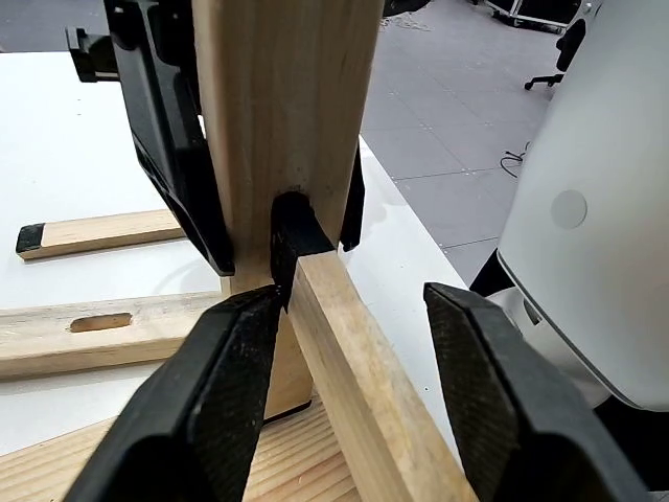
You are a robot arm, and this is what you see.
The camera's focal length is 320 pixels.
[request] What distance separates the black-tipped bar at (355,387) from the camera?
[reply] 7 cm.
[request] Tell me if the spot at (317,50) is nearer to the camera than 20 cm.
[reply] Yes.
[request] Need depth of the spot at (18,406) from the camera.
[reply] 15 cm.
[request] At what distance from the camera does the spot at (276,83) appear?
[reply] 8 cm.
[request] Given the spot at (152,345) and the spot at (187,227), return the one closer to the camera.
[reply] The spot at (187,227).
